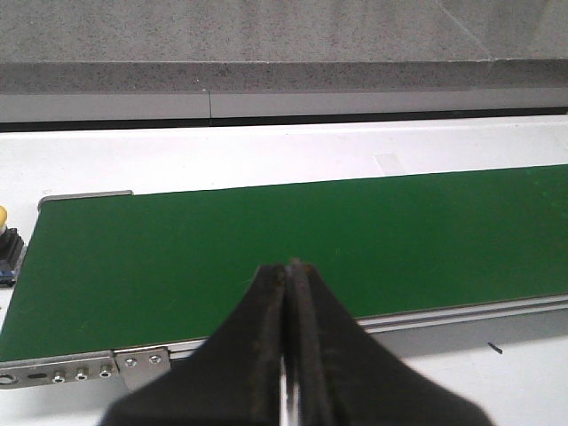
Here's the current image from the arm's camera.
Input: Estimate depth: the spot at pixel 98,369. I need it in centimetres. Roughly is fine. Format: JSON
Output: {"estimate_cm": 29}
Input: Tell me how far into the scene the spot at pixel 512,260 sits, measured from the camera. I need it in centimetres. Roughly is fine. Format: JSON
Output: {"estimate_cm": 36}
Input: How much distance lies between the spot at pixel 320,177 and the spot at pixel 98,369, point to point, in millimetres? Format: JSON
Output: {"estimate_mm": 325}
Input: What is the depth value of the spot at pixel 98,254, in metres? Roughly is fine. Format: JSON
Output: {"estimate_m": 0.35}
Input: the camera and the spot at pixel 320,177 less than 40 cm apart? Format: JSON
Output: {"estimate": false}
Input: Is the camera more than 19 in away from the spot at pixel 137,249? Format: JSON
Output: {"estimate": false}
